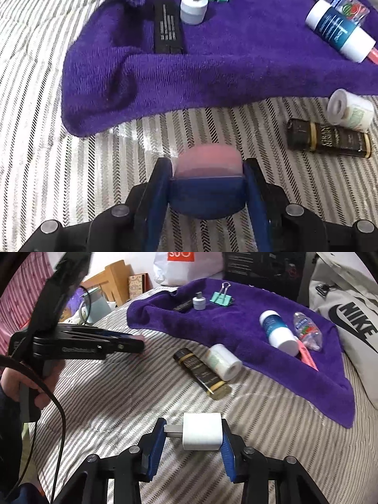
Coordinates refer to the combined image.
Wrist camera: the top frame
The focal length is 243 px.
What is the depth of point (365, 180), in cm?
15.2
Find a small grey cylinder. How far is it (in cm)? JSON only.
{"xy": [194, 9], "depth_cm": 19.1}
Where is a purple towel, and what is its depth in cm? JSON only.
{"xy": [250, 70], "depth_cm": 14.9}
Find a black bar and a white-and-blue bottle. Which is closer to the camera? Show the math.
Black bar: at (169, 26), depth ≈ 18.5 cm
White-and-blue bottle: at (340, 30), depth ≈ 20.6 cm
Comparison: 18.5 < 20.6
Closer: black bar
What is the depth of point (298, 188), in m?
0.143
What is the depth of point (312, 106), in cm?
18.4
